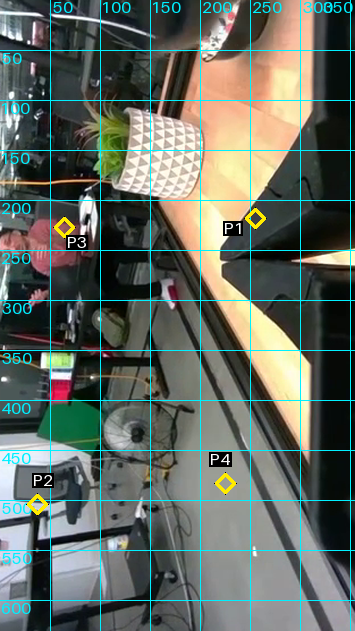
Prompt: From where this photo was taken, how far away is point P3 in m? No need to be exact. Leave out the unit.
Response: 2.3

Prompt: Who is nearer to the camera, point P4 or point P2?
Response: point P4

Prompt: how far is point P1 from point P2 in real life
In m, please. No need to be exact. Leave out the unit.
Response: 4.2

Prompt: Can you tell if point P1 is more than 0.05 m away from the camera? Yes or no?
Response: Yes.

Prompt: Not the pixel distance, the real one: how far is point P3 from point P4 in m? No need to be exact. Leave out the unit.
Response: 1.8

